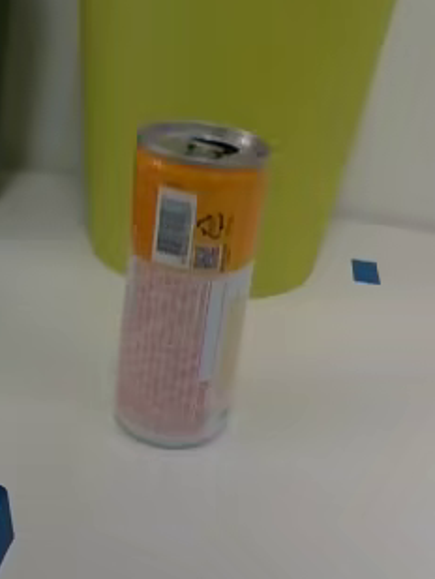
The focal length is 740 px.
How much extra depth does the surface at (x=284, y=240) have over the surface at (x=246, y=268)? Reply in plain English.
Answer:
161 mm, approximately.
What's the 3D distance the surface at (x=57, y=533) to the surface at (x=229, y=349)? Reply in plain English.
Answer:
roughly 97 mm
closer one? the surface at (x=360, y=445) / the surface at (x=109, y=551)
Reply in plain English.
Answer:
Closer: the surface at (x=109, y=551)
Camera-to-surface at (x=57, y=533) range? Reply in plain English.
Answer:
279 mm, roughly.
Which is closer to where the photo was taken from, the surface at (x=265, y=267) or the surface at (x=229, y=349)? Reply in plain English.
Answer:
The surface at (x=229, y=349) is in front.
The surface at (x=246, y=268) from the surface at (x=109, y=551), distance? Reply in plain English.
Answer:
Somewhere around 118 mm.
